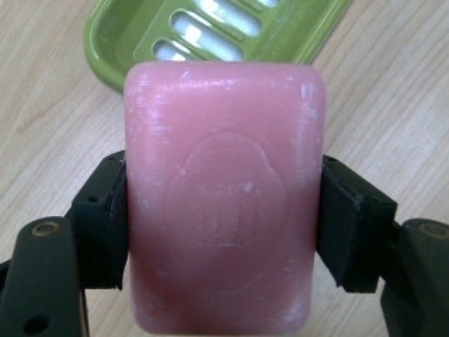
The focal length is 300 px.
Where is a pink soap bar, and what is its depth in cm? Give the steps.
Pixel: (226, 118)
Endpoints: (129, 197), (317, 197)
Span in the image = 317 - 129 = 188 px
Actual span: about 5.2 cm
Depth = focal length * actual span / span in the image = 300 * 5.2 / 188 = 8.3 cm
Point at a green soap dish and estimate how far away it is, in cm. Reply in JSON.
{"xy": [270, 31], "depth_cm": 15.4}
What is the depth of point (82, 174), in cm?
17.6
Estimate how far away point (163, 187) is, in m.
0.081
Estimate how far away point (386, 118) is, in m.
0.169
